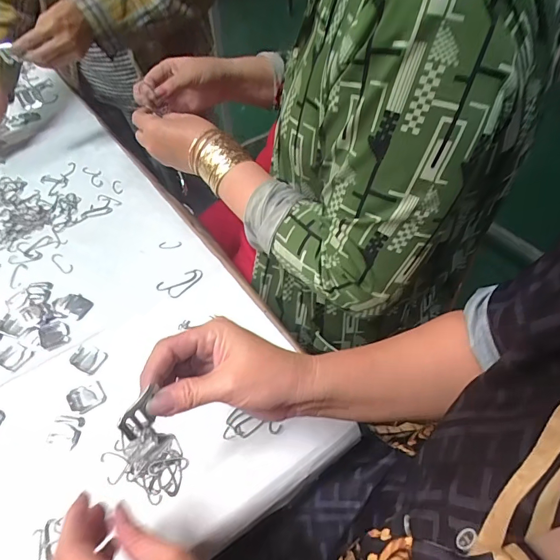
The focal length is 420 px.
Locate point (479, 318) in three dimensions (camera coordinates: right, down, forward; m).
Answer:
(0.163, 0.032, 0.344)

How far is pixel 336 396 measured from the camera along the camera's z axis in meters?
0.310

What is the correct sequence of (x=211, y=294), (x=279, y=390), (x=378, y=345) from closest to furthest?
(x=279, y=390) → (x=378, y=345) → (x=211, y=294)

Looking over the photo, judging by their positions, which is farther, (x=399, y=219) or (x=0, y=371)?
(x=0, y=371)

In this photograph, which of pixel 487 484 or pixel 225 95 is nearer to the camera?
pixel 487 484

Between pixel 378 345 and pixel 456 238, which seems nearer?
pixel 378 345

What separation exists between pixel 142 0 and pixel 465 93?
564mm

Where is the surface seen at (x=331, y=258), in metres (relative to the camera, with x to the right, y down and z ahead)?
(0.047, -0.020, 0.389)

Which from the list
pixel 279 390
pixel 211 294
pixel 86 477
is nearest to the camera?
pixel 279 390

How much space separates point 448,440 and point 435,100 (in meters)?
0.235

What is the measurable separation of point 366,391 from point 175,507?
209 mm

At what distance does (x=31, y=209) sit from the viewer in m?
0.643

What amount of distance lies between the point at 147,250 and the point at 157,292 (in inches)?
3.15

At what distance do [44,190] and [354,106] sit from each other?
55.3 centimetres

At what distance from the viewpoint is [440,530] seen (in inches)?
9.90

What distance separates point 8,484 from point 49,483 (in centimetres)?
4.0

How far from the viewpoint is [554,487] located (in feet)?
0.630

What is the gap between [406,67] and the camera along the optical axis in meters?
0.285

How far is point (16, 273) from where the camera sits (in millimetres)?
562

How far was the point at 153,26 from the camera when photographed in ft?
2.130

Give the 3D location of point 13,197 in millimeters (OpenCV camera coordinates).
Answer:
(-419, -129, 662)

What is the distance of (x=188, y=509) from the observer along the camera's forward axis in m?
0.380

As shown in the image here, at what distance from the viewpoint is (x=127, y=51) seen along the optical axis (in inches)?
28.89
